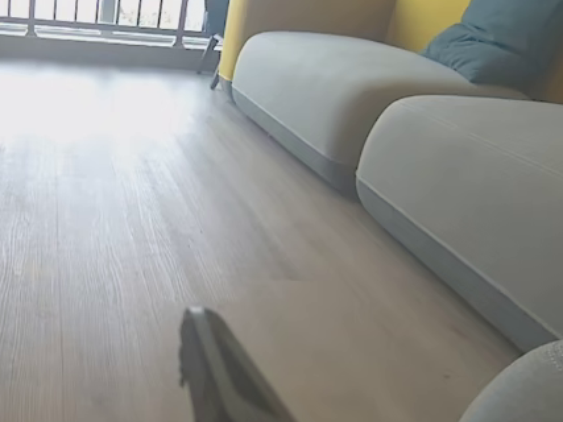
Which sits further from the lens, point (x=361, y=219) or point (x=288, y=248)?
point (x=361, y=219)

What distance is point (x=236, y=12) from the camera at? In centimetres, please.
295 cm

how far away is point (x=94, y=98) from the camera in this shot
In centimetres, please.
268 cm

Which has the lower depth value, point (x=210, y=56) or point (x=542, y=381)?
point (x=542, y=381)

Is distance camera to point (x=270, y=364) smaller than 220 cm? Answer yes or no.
yes

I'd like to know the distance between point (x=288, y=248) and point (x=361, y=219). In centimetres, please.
33 cm

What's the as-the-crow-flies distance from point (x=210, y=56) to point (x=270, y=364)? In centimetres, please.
267 cm

